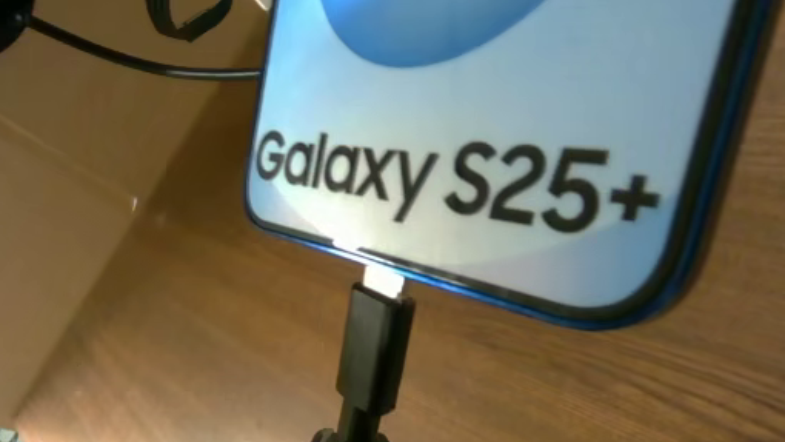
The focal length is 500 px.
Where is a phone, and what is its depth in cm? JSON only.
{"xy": [494, 134], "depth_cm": 6.6}
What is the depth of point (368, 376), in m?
0.088
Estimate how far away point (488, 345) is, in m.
0.375
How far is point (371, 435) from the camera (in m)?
0.090
